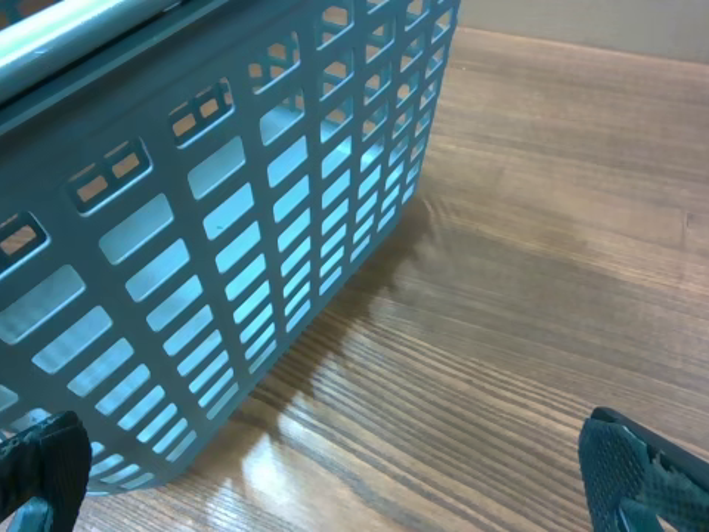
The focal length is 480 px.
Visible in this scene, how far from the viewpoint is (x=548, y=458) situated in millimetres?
311

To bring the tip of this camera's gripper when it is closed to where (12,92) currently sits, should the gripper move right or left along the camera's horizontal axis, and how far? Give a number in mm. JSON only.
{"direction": "left", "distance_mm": 64}

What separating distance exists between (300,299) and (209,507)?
0.14 meters

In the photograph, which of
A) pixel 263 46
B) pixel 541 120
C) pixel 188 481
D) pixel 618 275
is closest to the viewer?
pixel 263 46

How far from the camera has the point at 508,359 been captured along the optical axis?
355 millimetres

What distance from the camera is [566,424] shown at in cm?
32.4

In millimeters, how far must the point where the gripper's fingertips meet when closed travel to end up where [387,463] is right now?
239

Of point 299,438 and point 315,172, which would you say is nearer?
point 315,172

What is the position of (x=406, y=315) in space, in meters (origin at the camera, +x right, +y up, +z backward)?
(0.041, -0.039, -0.382)

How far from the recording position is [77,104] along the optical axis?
110mm

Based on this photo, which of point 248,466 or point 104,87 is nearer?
point 104,87

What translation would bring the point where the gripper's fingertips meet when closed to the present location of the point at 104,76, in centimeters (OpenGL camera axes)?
(-5.6, 7.9, -1.7)

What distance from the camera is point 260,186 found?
0.646ft

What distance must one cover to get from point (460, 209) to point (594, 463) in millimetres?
379

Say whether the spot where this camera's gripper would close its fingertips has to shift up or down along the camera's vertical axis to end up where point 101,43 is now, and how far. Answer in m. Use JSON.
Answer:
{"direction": "up", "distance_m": 0.083}

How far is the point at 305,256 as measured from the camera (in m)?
0.27

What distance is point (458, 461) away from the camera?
0.31 meters

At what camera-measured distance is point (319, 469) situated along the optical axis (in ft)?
1.02

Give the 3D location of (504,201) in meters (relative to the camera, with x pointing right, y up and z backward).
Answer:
(0.142, 0.061, -0.459)

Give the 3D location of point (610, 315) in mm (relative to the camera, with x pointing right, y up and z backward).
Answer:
(198, -38, -376)

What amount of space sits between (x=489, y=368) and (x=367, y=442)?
0.342 ft

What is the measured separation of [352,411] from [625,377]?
0.641 feet

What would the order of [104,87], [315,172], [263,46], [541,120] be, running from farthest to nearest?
[541,120]
[315,172]
[263,46]
[104,87]

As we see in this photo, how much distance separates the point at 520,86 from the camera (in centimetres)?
58.2

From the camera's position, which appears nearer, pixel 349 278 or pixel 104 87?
pixel 104 87

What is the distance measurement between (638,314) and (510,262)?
103mm

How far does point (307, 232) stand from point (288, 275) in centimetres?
2.7
